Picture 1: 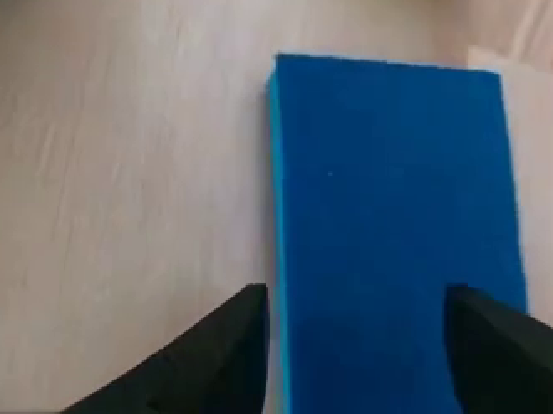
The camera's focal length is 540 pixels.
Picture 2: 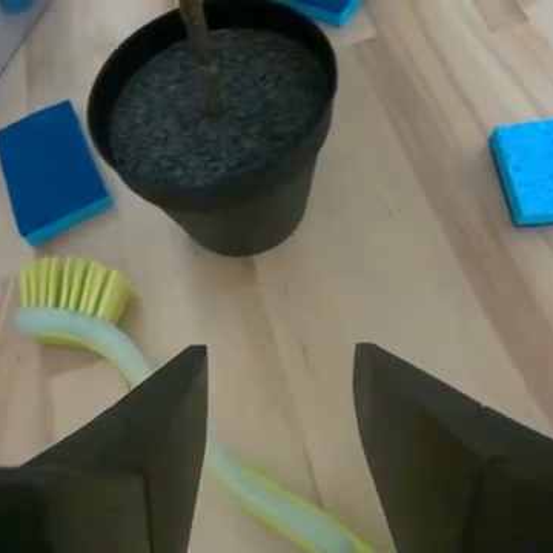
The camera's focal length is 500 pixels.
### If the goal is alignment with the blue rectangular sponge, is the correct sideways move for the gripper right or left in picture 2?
left

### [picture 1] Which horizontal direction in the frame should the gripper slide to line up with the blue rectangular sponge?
right

